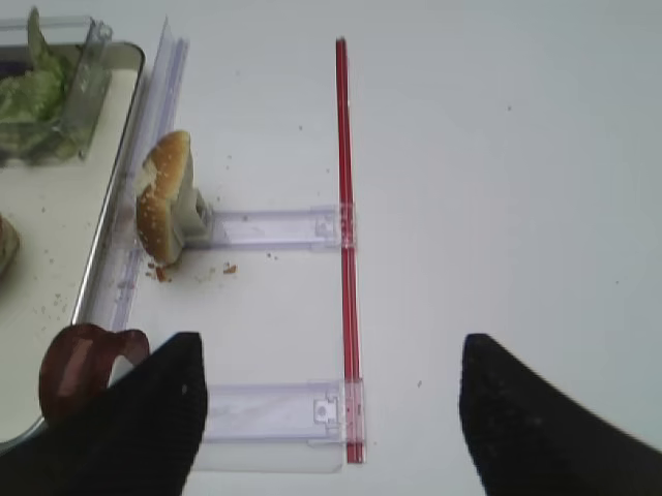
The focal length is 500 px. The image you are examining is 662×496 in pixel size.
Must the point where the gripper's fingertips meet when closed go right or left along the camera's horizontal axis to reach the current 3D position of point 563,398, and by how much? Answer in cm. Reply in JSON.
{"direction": "right", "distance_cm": 4.0}

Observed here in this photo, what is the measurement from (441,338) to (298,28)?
36.3 centimetres

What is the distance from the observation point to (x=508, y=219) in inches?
15.90

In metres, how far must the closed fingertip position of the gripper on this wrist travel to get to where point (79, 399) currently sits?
0.22

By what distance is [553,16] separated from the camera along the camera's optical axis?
0.54 metres

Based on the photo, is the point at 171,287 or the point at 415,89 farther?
the point at 415,89

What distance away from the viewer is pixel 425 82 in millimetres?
491

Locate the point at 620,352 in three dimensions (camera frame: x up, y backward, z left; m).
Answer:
(-0.081, -0.344, -0.193)

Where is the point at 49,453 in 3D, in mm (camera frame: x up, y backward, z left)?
(-31, -71, 40)

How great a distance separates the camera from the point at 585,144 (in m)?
0.45

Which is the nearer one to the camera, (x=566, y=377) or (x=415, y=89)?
(x=566, y=377)

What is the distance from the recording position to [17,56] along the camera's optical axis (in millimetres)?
484

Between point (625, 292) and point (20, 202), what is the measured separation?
0.48 m

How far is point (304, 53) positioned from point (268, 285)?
26.4 cm

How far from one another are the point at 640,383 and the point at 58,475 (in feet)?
1.19

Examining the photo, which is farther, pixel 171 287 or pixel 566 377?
pixel 171 287

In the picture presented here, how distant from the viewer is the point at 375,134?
0.46 metres

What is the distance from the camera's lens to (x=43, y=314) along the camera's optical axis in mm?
365

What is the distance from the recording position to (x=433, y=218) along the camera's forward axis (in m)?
0.41

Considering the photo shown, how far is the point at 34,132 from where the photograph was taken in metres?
0.43

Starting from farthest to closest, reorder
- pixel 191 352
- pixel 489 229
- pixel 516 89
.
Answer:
pixel 516 89
pixel 489 229
pixel 191 352

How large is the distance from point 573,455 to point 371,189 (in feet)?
1.18

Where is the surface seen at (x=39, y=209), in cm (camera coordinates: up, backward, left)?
(1.9, -41.6, 24.0)

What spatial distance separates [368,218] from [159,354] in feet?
1.02

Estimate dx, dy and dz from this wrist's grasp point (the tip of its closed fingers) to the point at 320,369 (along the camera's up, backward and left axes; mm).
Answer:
(-60, -222, 9)

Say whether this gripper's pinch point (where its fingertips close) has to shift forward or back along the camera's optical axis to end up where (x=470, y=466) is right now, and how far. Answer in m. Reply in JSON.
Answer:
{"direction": "forward", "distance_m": 0.189}

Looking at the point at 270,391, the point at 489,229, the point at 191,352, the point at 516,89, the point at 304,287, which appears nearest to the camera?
the point at 191,352
